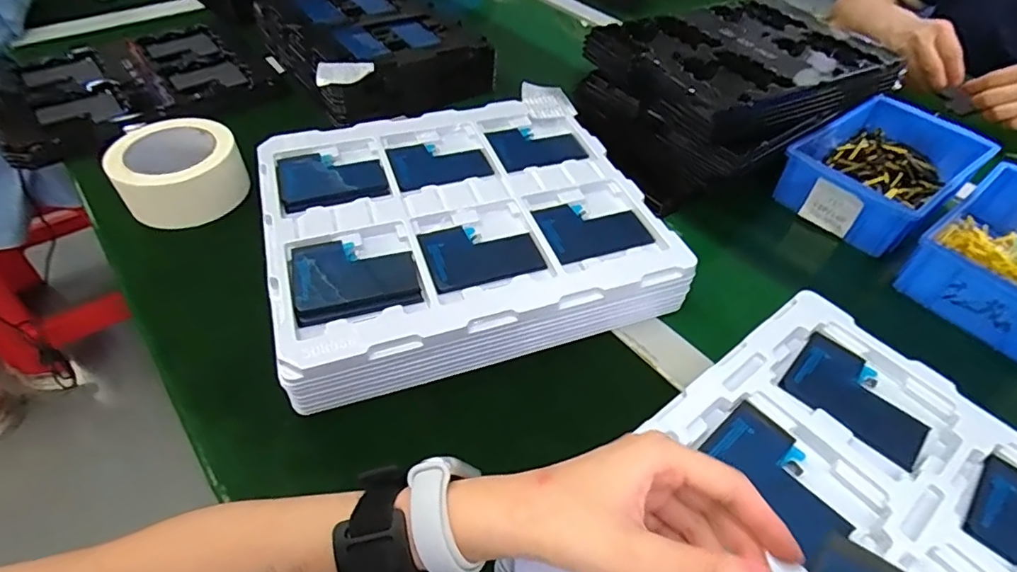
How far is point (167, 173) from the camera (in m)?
0.498
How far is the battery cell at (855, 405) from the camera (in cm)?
37.7
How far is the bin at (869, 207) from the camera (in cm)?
57.5
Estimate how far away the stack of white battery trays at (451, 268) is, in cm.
48.1
